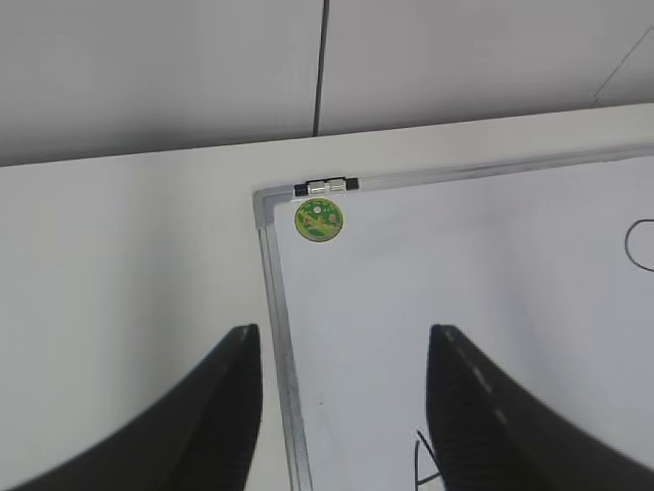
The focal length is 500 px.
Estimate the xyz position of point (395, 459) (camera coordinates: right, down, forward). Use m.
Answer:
(0.065, 0.217, 0.477)

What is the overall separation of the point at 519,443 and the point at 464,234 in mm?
527

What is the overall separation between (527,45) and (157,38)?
41.3cm

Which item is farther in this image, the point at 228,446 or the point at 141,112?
the point at 141,112

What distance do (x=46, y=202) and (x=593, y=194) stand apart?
63.9 centimetres

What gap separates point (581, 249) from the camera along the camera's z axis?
1.924 feet

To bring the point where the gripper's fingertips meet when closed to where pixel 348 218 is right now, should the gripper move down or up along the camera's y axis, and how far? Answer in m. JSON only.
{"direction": "up", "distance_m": 0.047}

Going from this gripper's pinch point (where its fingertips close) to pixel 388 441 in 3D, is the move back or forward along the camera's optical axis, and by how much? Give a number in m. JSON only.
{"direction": "forward", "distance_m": 0.363}

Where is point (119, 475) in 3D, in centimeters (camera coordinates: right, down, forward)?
(-2.6, 3.1, 6.4)

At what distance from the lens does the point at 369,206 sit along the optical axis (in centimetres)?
58.7

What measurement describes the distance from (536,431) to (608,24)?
64.4 cm

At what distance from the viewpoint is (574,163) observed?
63.7cm

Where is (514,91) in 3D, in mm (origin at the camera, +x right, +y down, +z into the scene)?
(249, -182, 673)

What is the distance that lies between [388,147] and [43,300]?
42.0cm

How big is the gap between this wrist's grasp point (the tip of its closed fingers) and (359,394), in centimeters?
40.1

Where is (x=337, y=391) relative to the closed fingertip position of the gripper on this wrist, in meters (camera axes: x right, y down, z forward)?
(0.008, 0.125, 0.378)

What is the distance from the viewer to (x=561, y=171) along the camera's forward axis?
0.630 metres

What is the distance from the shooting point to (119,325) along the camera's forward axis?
512 mm

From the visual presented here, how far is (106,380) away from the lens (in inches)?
19.27

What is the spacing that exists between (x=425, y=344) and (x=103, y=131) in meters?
0.443

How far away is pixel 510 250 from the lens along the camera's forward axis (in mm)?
578

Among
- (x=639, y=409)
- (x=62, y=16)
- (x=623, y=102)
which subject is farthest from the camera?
(x=623, y=102)

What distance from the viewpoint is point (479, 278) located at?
0.560m

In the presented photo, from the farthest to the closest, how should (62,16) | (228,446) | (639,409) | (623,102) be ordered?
(623,102), (639,409), (62,16), (228,446)

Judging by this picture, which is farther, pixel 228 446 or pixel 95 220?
pixel 95 220

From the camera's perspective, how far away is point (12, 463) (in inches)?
17.81
